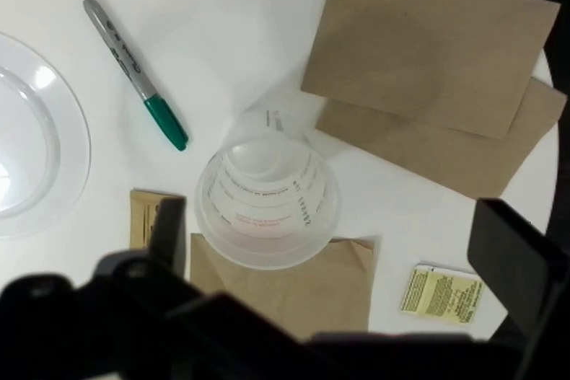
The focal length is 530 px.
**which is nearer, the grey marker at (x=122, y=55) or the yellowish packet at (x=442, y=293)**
the grey marker

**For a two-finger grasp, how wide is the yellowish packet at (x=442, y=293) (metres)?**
0.066 metres

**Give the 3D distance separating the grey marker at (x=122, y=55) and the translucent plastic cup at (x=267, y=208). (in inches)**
6.3 inches

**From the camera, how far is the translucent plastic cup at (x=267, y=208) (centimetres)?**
40.4 centimetres

